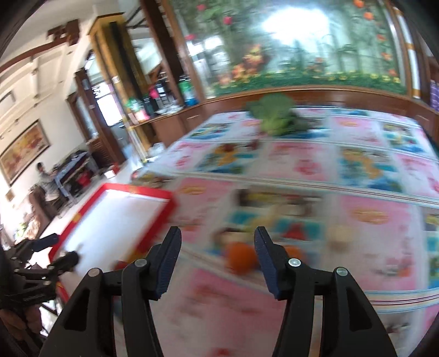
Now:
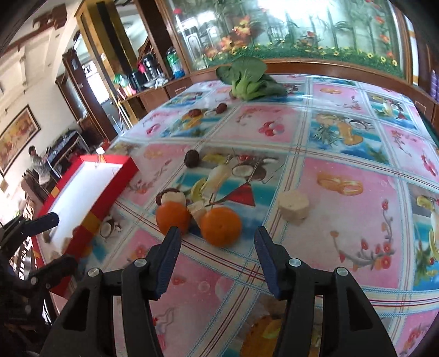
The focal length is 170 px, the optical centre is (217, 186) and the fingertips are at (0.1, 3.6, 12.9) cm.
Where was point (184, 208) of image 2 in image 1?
[249, 247]
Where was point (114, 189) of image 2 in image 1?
[153, 223]
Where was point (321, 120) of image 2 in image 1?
[347, 156]
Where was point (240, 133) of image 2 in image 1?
[280, 172]
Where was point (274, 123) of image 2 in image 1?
[308, 161]
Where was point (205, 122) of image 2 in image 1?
[241, 158]
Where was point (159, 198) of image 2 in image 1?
[217, 236]
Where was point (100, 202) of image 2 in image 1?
[142, 237]
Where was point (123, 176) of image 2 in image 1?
[161, 210]
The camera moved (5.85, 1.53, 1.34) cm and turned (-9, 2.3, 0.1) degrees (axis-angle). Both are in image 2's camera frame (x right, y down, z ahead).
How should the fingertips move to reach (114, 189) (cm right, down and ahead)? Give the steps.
Same point in image 1: (153, 223)
Lens distortion: too large to triangulate
Depth ≈ 22.4 cm
Right of the camera ≈ -15.8 cm
Down from the camera ≈ 0.5 cm
From the fingertips = (right, down, depth) - fingertips = (-15.8, 0.5, 22.4) - (0.1, 3.6, 12.9) = (-15.9, -3.1, 9.5) cm
Between the fingers? no
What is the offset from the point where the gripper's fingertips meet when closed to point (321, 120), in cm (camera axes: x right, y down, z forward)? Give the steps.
Same point in image 1: (347, 156)
Lens distortion: too large to triangulate
Depth ≈ 22.2 cm
Right of the camera ≈ 16.9 cm
Down from the camera ≈ -10.7 cm
From the fingertips = (right, down, depth) - fingertips = (16.9, -10.7, 22.2) - (0.1, 3.6, 12.9) = (16.8, -14.3, 9.3) cm
Between the fingers? no
